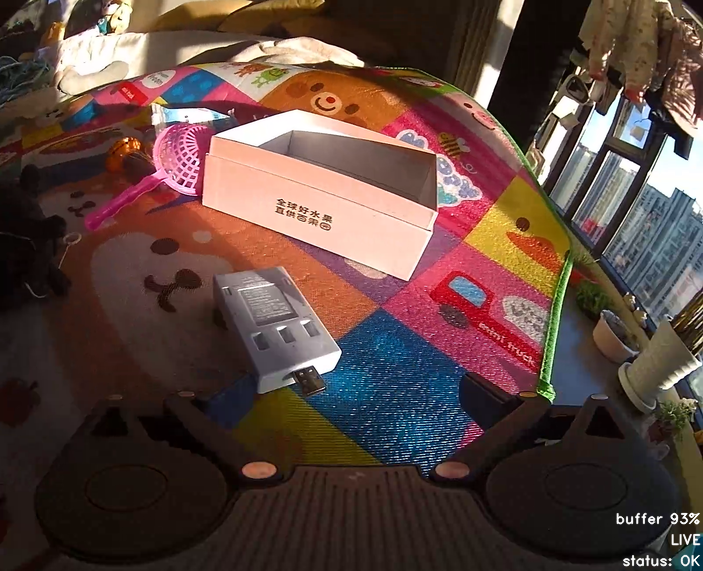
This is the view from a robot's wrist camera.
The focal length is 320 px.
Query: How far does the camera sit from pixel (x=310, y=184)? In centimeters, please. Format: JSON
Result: {"result_cm": 24}
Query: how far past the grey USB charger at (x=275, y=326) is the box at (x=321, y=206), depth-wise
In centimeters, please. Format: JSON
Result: {"result_cm": 8}
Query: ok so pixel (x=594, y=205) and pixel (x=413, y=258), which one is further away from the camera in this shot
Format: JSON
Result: {"result": "pixel (x=594, y=205)"}
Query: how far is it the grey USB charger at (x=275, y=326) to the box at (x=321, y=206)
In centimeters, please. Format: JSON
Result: {"result_cm": 12}
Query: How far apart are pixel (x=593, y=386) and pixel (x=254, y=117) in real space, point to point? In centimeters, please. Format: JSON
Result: {"result_cm": 161}
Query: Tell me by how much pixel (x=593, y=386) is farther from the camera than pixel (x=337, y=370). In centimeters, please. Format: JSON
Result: {"result_cm": 99}
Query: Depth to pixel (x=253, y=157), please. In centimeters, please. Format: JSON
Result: {"result_cm": 24}
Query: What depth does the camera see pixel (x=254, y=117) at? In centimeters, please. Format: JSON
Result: {"result_cm": 45}
